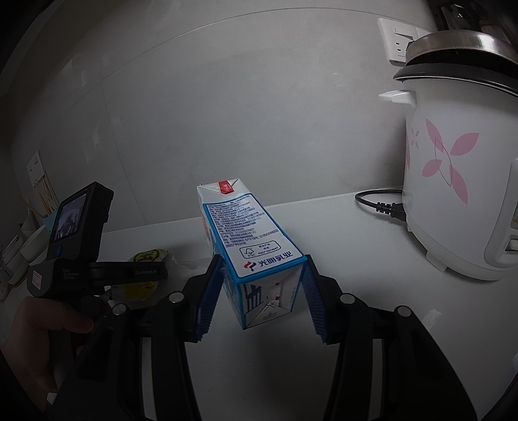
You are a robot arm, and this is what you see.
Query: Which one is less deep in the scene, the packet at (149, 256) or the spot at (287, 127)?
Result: The packet at (149, 256).
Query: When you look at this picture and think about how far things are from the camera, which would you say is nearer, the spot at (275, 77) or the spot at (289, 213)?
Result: Looks like the spot at (275, 77).
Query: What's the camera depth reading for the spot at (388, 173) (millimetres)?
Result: 312 mm or so.
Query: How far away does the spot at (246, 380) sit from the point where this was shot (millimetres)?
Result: 118 mm or so.
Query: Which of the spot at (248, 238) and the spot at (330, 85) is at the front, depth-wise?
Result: The spot at (248, 238) is closest.
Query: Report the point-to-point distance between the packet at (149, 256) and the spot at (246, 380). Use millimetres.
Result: That's roughly 200 mm.
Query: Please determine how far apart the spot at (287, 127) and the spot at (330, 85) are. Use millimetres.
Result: Around 98 mm.
